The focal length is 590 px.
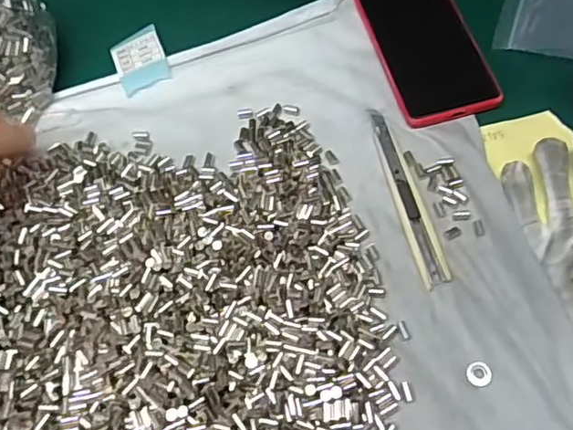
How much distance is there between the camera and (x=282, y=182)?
414 mm

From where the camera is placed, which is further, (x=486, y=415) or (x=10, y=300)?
(x=10, y=300)

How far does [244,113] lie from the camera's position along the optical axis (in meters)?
0.452

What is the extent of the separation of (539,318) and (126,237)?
270 millimetres

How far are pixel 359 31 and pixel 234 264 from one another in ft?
0.723

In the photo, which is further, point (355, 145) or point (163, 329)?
point (355, 145)

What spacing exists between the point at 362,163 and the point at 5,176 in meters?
0.258

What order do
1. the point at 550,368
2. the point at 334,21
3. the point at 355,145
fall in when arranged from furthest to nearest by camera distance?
1. the point at 334,21
2. the point at 355,145
3. the point at 550,368

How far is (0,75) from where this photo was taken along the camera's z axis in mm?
441

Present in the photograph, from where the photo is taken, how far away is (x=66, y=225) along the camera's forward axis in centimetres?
41.6

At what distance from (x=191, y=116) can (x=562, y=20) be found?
0.986ft

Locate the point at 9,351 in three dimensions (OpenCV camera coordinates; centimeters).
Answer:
(-16.5, 8.1, 38.0)

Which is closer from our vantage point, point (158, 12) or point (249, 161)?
point (249, 161)

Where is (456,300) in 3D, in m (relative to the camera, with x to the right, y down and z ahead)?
(0.109, 0.054, 0.374)

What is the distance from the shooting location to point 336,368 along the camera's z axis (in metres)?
0.355

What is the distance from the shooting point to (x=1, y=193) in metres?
0.437

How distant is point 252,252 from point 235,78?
157 millimetres

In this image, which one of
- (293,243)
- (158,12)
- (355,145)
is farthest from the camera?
(158,12)

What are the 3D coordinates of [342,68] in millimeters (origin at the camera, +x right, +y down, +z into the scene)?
(45, -117, 459)

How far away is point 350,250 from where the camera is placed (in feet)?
1.282

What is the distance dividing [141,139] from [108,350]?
16.0 cm

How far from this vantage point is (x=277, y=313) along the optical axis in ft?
1.207

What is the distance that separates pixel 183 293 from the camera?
378mm
